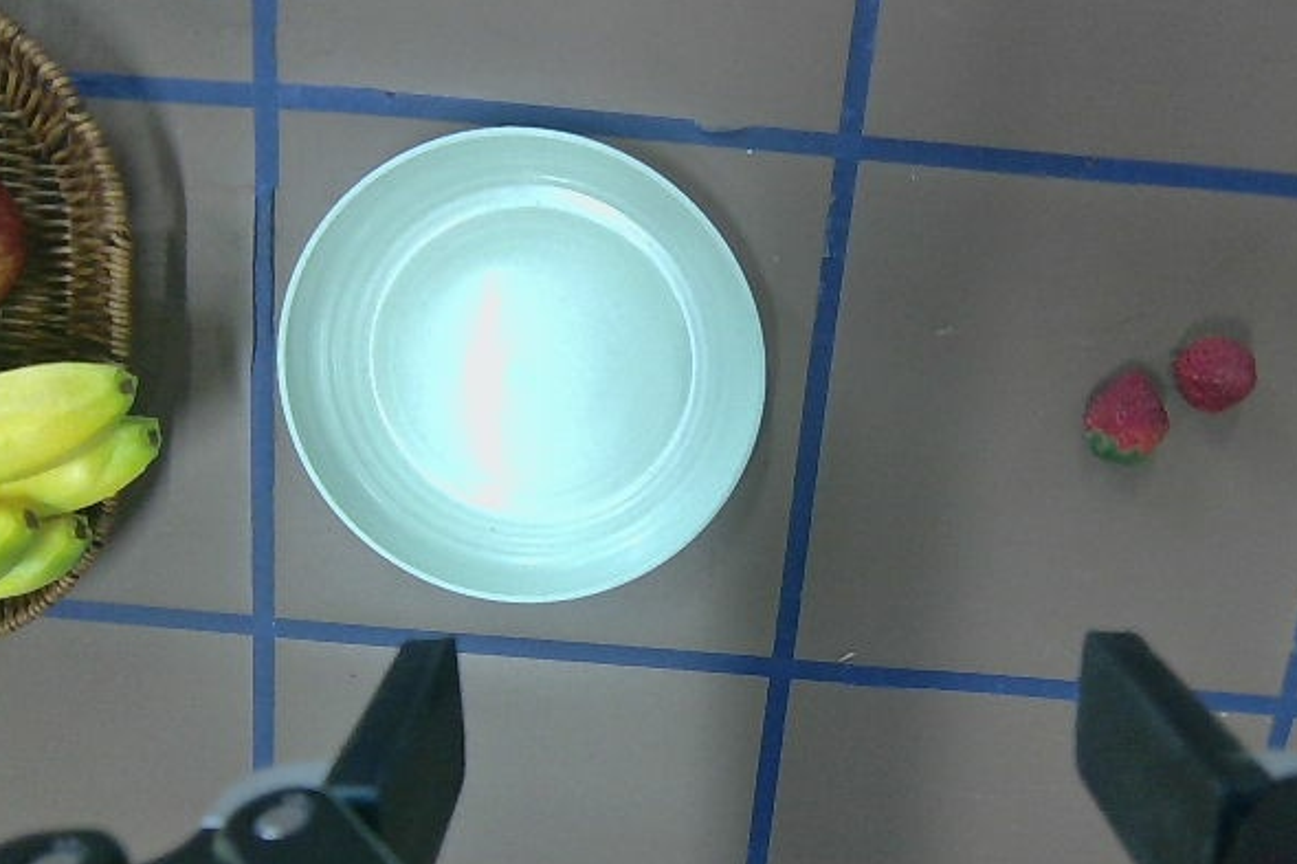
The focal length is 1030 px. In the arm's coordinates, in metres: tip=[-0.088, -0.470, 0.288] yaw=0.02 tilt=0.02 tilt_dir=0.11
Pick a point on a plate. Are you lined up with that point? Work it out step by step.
Plate: at (524, 346)
Going straight down, the gripper lands at: (722, 368)
Offset right in the picture ≈ -0.083 m
Offset up in the picture ≈ 0.010 m
Picture right, in the arm's axes = (cos(yaw), sin(yaw)) = (cos(0.02), sin(0.02)) = (1.000, 0.020)
Picture up, in the arm's axes = (-sin(yaw), cos(yaw)) = (-0.020, 1.000)
Move = offset right × picture right + offset up × picture up = -0.083 × (1.000, 0.020) + 0.010 × (-0.020, 1.000) = (-0.083, 0.008) m
Target = tip + move = (-0.088, -0.470) + (-0.083, 0.008) = (-0.171, -0.462) m
Length of the move = √((-0.083)² + 0.008²) = 0.083 m
Lined up (within 0.02 m)? 0.083 ≥ 0.02, so no
